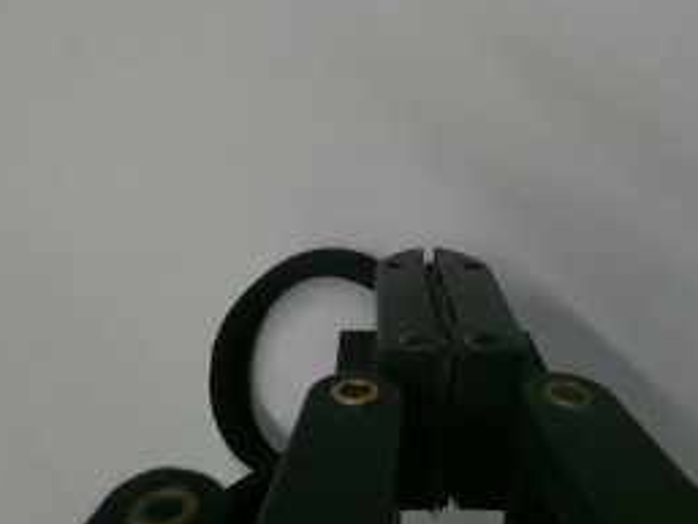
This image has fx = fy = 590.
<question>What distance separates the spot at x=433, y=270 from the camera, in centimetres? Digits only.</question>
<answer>9.9</answer>
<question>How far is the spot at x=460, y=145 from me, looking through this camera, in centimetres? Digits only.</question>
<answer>12.9</answer>
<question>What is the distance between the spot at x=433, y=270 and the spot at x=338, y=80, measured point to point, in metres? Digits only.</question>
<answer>0.064</answer>
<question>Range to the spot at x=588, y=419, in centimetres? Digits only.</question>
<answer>6.4</answer>
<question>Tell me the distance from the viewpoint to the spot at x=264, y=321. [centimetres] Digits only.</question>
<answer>12.8</answer>
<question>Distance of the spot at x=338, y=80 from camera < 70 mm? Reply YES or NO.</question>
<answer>NO</answer>
